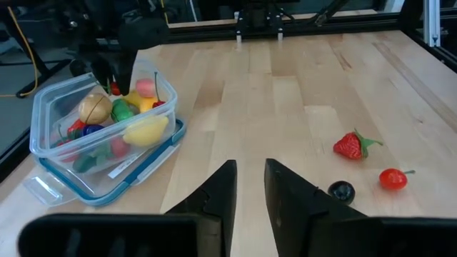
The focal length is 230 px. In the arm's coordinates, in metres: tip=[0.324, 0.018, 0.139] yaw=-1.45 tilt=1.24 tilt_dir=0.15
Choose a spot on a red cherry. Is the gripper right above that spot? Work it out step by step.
Red cherry: at (393, 178)
Going straight down, the gripper lands: below the image
Gap right in the image: about 0.151 m
Gap up in the image: about 0.084 m
Image right, in the arm's axes = (cos(yaw), sin(yaw)) = (cos(-1.45), sin(-1.45)) = (0.121, -0.993)
Image up, in the arm's axes = (-sin(yaw), cos(yaw)) = (0.993, 0.121)
Move = gap right * image right + gap up * image up = 0.151 * (0.121, -0.993) + 0.084 * (0.993, 0.121) = (0.102, -0.140) m
Target = tip + move = (0.324, 0.018) + (0.102, -0.140) = (0.426, -0.122) m
Distance to move = sqrt(0.102^2 + (-0.140)^2) = 0.173 m
Lined up (within 0.02 m)? 0.173 >= 0.02, so no
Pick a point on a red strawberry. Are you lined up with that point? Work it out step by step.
Red strawberry: at (351, 145)
Going straight down, the gripper lands: below the image
Gap right in the image: about 0.126 m
Gap up in the image: about 0.133 m
Image right, in the arm's axes = (cos(yaw), sin(yaw)) = (cos(-1.45), sin(-1.45)) = (0.121, -0.993)
Image up, in the arm's axes = (-sin(yaw), cos(yaw)) = (0.993, 0.121)
Move = gap right * image right + gap up * image up = 0.126 * (0.121, -0.993) + 0.133 * (0.993, 0.121) = (0.147, -0.109) m
Target = tip + move = (0.324, 0.018) + (0.147, -0.109) = (0.471, -0.091) m
Distance to move = sqrt(0.147^2 + (-0.109)^2) = 0.183 m
Lined up (within 0.02 m)? 0.183 >= 0.02, so no
